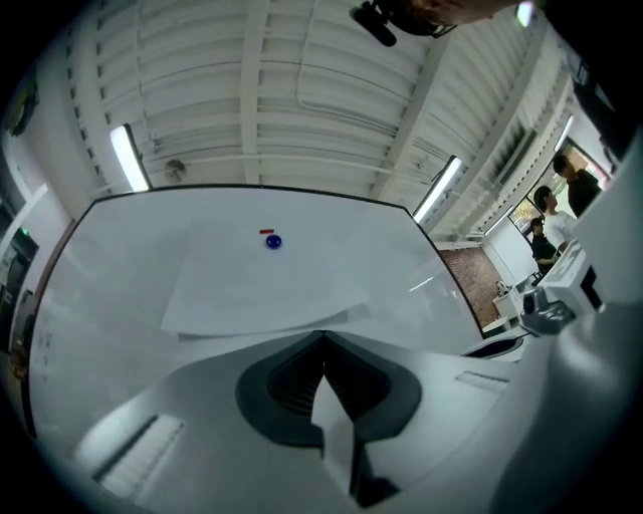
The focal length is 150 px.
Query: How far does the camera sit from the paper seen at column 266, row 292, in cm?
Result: 22.0
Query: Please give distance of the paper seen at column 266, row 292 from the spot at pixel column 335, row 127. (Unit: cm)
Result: 161.5
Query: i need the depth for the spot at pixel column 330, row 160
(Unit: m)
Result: 1.257
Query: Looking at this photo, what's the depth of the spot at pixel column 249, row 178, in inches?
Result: 50.8
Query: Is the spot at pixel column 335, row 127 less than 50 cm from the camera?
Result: No.
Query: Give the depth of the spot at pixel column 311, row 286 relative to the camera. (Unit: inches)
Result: 9.7
